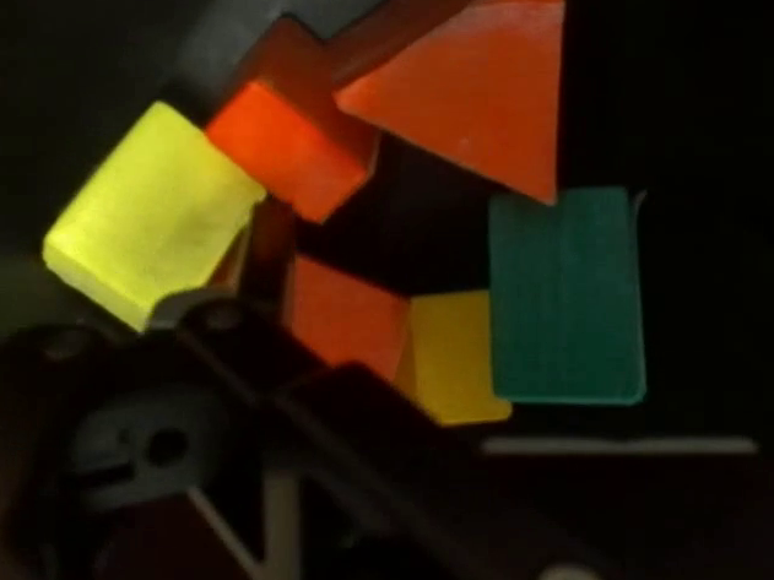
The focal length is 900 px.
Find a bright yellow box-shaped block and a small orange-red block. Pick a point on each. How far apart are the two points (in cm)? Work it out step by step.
Bright yellow box-shaped block: at (156, 213), depth ≈ 16.6 cm
Small orange-red block: at (299, 142), depth ≈ 16.3 cm
Offset in the image plane ≈ 3.0 cm
Depth offset = 16.6 - 16.3 = 0.3 cm
Total distance = sqrt(offset in the image plane^2 + depth offset^2) = sqrt(3.0^2 + 0.3^2) = 3.0 cm
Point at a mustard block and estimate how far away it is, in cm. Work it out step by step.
Location: (458, 362)
Opposite edges: (447, 294), (463, 423)
Size in pixels = sqrt((463 - 447)^2 + (423 - 294)^2) = 130 px
True size ≈ 2.7 cm
Depth = focal length * true size / size in pixels = 900 * 2.7 / 130 = 18.7 cm
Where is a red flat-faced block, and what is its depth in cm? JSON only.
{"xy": [345, 316], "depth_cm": 17.8}
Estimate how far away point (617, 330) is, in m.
0.162
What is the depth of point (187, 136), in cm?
17.0
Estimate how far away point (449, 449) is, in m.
0.086
